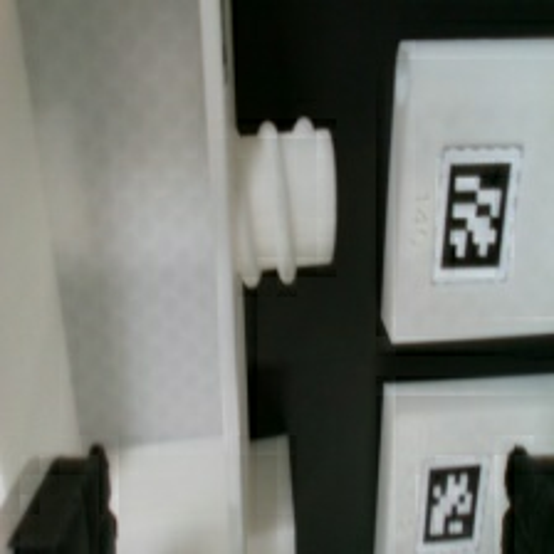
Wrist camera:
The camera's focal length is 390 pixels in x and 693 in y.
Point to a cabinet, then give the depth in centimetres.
I can't spot any cabinet.
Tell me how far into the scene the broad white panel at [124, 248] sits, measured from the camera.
12.8 cm
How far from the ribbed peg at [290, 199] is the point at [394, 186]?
5.1 cm
